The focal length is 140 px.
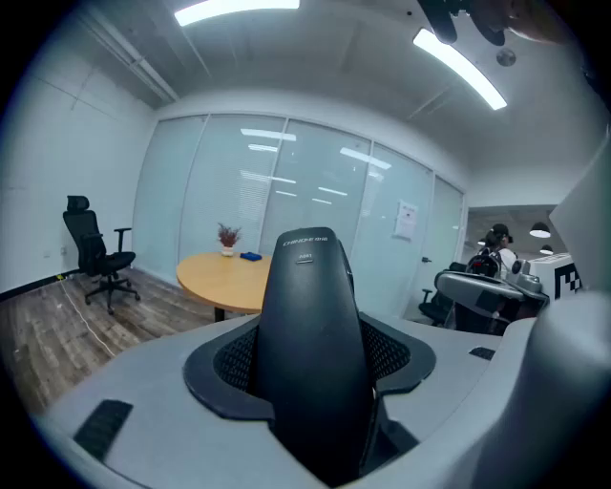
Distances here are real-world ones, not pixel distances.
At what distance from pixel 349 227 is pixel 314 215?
1.427ft

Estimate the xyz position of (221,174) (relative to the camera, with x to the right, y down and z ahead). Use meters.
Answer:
(-0.982, -0.796, 1.406)

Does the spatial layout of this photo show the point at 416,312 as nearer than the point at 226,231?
No

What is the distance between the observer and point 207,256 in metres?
0.972

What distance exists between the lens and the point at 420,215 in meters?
1.699

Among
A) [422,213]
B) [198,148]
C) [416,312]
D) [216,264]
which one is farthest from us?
[416,312]

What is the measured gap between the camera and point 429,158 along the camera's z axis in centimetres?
160.9

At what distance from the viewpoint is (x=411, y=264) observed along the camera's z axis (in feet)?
5.855

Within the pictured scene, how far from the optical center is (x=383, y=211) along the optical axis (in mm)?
1639

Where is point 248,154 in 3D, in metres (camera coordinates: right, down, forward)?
(-0.671, -1.015, 1.406)

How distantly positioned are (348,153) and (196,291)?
6.172 feet

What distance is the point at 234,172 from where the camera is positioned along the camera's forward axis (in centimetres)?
142.0

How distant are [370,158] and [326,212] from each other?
2.971ft

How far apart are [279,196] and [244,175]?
1.521 ft

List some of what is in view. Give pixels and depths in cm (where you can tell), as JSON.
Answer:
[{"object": "telephone", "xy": [312, 325]}, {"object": "potted plant", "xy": [226, 237], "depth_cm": 104.5}]

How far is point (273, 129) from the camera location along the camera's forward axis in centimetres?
139.0

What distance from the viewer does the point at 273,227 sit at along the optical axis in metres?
1.549

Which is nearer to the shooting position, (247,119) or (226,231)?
(226,231)
